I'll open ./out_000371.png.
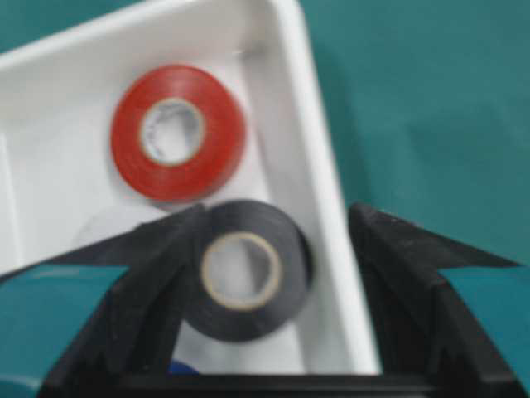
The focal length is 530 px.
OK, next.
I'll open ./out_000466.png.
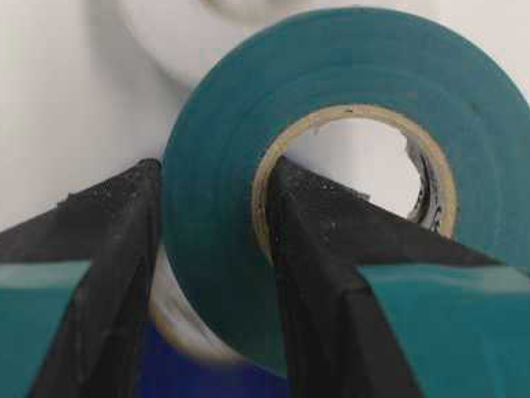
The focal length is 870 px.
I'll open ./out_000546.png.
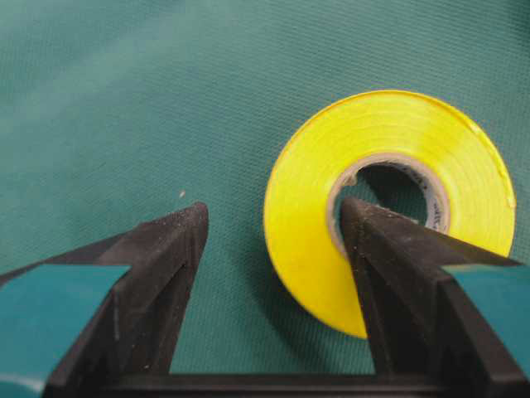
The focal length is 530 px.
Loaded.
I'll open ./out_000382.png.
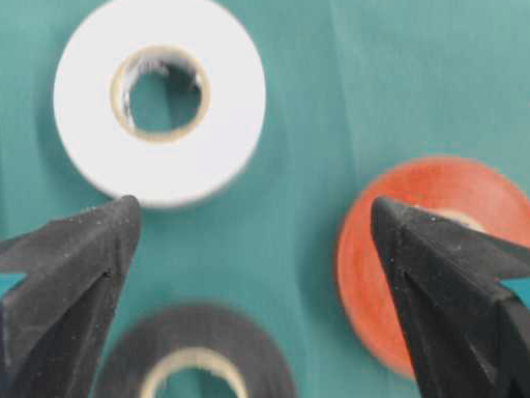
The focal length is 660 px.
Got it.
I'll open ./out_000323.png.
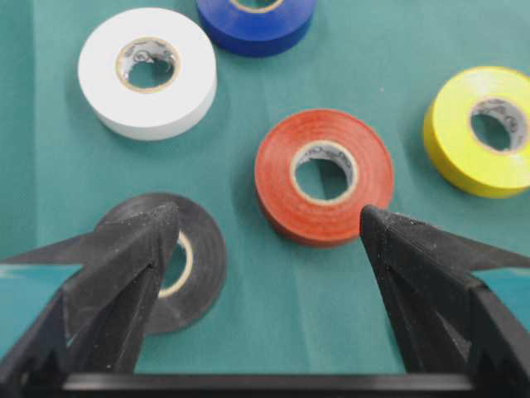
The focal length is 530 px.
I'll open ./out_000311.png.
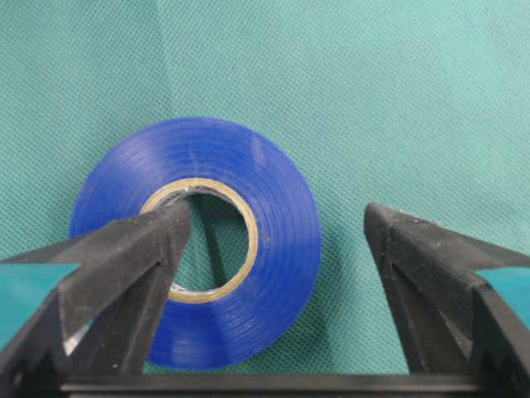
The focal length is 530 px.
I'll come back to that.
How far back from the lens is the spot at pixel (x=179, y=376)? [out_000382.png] 9.6 inches
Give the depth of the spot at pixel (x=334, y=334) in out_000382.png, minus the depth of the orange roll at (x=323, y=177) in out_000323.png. -2.1 inches
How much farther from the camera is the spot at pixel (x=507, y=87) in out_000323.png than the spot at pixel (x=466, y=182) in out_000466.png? 6.0 inches
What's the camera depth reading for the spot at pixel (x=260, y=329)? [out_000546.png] 6.8 inches
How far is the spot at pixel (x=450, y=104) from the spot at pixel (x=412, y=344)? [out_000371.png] 6.6 inches
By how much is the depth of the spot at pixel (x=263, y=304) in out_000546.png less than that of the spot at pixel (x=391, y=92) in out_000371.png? 3.7 inches
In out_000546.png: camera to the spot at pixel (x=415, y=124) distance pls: 5.5 inches
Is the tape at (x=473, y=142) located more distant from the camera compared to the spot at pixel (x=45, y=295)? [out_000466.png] Yes
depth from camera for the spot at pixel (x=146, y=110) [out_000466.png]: 9.3 inches
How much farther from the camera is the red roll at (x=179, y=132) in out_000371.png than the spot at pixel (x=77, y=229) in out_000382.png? 6.5 inches
